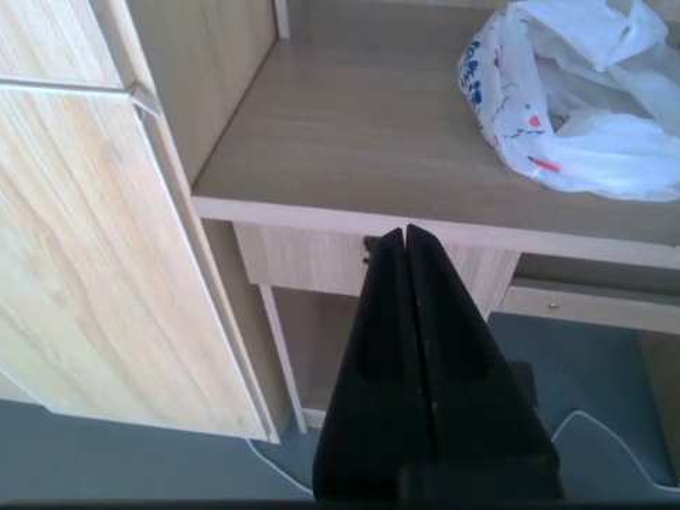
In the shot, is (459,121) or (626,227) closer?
(626,227)

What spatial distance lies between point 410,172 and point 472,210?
0.08 meters

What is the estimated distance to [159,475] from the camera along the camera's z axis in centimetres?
107.9

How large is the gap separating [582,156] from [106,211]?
1.543 feet

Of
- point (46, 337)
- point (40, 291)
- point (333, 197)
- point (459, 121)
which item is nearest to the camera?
point (333, 197)

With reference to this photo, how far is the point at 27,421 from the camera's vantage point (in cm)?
118.6

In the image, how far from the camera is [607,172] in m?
0.40

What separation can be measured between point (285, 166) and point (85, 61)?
0.19 meters

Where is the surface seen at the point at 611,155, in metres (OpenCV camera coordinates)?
(0.235, -0.087, 0.393)

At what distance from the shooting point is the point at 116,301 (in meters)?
0.64

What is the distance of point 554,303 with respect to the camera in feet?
1.72

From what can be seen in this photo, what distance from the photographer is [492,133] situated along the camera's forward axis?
0.45 m

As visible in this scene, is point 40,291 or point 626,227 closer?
point 626,227

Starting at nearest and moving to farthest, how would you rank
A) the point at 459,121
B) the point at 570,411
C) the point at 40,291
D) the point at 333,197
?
the point at 333,197, the point at 459,121, the point at 40,291, the point at 570,411

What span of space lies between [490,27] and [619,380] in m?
0.98

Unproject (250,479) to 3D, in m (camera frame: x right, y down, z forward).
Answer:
(-0.209, 0.522, 1.067)

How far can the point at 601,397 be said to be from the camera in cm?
109.7

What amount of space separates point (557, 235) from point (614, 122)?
0.11m

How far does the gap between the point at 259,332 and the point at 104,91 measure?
43.6 cm

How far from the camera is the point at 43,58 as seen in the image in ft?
1.22

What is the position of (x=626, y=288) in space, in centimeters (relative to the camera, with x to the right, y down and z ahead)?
(32.1, 3.8, 50.3)

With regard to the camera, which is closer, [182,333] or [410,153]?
[410,153]

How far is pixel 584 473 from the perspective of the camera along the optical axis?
0.99 m
